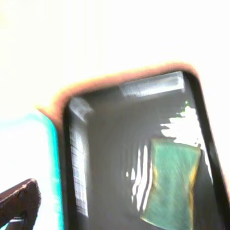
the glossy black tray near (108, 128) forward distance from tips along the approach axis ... 7.6 inches
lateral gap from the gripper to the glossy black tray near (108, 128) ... left by 1.7 inches
